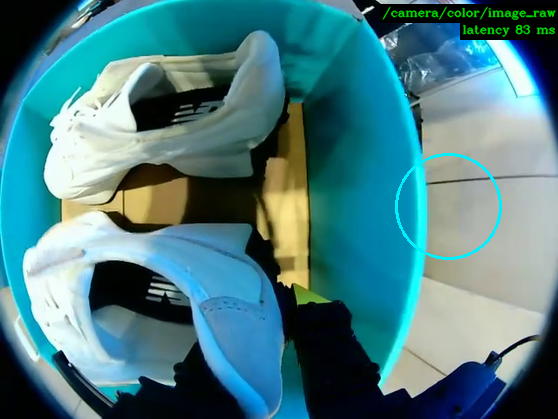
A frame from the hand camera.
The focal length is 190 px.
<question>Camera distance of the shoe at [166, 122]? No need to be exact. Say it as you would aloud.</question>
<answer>Thirteen centimetres.</answer>
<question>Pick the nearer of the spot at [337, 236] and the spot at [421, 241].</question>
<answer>The spot at [421, 241].</answer>
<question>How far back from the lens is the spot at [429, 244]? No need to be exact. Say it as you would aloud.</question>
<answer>Ninety-eight centimetres.</answer>
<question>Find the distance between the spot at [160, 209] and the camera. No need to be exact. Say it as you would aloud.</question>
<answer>Seventeen centimetres.</answer>
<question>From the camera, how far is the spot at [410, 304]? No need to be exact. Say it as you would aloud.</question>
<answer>Seven centimetres.</answer>
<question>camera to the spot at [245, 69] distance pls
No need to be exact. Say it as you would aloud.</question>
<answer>Seven centimetres.</answer>
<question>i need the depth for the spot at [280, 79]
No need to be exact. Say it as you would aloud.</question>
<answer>Nine centimetres.</answer>
